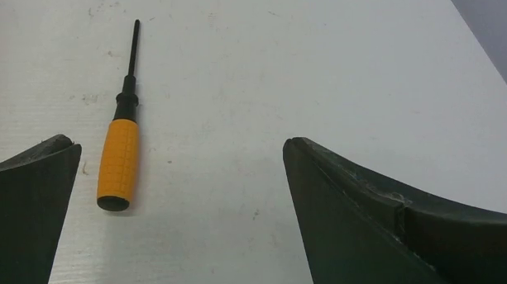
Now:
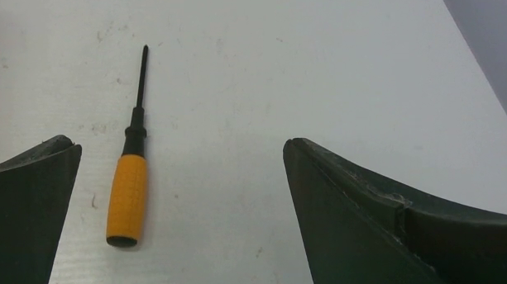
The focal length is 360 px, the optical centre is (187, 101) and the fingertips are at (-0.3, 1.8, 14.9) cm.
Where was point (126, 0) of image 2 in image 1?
out of view
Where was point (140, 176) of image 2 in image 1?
[131, 139]
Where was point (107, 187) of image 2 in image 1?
[98, 154]
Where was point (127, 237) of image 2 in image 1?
[119, 197]
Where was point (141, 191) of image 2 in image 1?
[133, 152]
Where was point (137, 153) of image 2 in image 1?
[129, 118]
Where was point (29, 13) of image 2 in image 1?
out of view
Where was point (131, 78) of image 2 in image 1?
[123, 51]
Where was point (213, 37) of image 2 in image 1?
[205, 12]
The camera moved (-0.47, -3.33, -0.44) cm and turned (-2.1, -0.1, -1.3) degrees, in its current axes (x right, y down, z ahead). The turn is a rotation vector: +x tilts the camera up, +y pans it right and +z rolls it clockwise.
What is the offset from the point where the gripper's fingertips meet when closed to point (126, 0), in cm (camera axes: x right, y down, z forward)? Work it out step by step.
In image 1: out of view, so can't triangulate
Depth by eye ≈ 33.5 cm
Right of the camera = (x − centre x) × depth ÷ focal length = (126 − 187) × 33.5 ÷ 360 = -5.7 cm
Down from the camera = (y − centre y) × depth ÷ focal length = (0 − 101) × 33.5 ÷ 360 = -9.4 cm
From the fingertips = (right, down, depth) − fingertips = (-5.7, -9.4, 33.5) − (-0.3, 1.8, 14.9) = (-5.4, -11.2, 18.6) cm
If I closed now, would that point be between the fingertips? no
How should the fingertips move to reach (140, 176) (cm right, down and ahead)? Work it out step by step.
In image 1: (131, 139)
Lens distortion: small
Corrected for the turn = (131, 139) rotated by (2.1, 0.1, 1.3) degrees = (131, 124)
Parallax in y = 124 − 176 = -52 px
Pixels from centre = 124 − 101 = 23 px
Depth = (focal length × move down − pixels from centre × move ahead) ÷ parallax = (360 × (-3.33) − 23 × (-0.44)) ÷ (-52) = (-1198.8 − (-10.12)) ÷ (-52) = -1188.68 ÷ (-52) = 22.9 cm
Right of the camera = (x − centre x) × depth ÷ focal length = (140 − 187) × 22.9 ÷ 360 = -3.0 cm
Down from the camera = (y − centre y) × depth ÷ focal length = (176 − 101) × 22.9 ÷ 360 = 4.8 cm
From the fingertips = (right, down, depth) − fingertips = (-3.0, 4.8, 22.9) − (-0.3, 1.8, 14.9) = (-2.7, 3.0, 8.0) cm
If I closed now, would that point be between the fingertips? no
